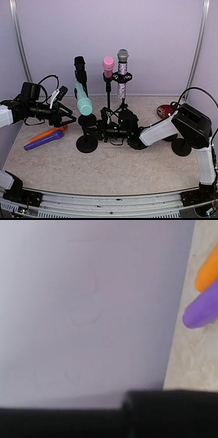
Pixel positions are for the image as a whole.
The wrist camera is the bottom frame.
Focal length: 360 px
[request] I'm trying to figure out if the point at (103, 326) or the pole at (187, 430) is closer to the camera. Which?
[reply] the pole at (187, 430)
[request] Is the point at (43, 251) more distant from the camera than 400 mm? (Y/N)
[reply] Y
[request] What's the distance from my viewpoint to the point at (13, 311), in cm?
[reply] approximately 58 cm
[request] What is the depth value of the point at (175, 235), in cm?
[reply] approximately 56 cm
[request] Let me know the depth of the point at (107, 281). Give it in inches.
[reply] approximately 23 in
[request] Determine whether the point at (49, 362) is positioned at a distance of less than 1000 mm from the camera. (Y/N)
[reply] Y
